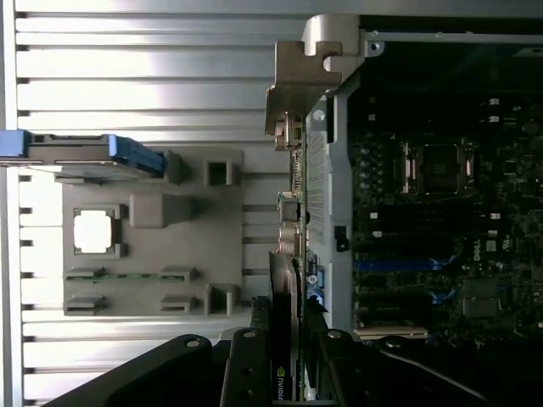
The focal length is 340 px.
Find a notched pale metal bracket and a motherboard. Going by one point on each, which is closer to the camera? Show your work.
Notched pale metal bracket: at (302, 80), depth ~ 11.2 cm
Motherboard: at (447, 164), depth ~ 40.0 cm
Comparison: 11.2 < 40.0
Closer to the camera: notched pale metal bracket
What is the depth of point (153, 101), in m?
0.410
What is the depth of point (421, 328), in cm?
39.6
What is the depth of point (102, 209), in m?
0.392
